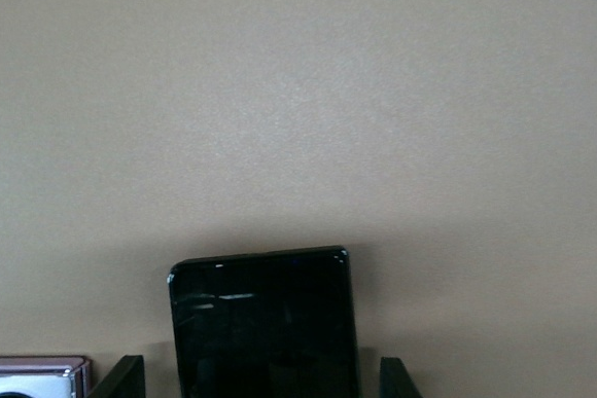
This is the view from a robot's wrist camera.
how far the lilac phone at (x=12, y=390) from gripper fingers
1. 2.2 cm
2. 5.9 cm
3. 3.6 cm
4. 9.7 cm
4
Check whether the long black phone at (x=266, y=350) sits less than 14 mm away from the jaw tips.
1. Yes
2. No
2
